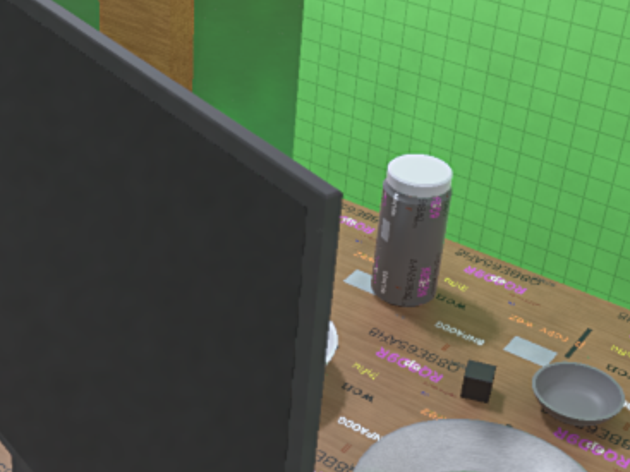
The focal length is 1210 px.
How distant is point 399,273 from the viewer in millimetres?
1164

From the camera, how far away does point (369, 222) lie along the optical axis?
132.0cm

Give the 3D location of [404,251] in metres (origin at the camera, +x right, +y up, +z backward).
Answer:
(0.084, -0.015, -1.150)

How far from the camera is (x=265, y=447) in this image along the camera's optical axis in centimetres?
50.2

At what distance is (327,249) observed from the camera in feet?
1.413

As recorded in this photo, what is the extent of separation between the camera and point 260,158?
441mm

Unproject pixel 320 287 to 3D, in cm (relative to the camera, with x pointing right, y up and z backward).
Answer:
(0.2, -1.9, -43.8)

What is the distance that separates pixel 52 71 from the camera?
0.552 m

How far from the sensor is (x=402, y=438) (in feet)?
3.283

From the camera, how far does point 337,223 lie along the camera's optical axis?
428 millimetres

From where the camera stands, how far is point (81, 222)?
0.577 m
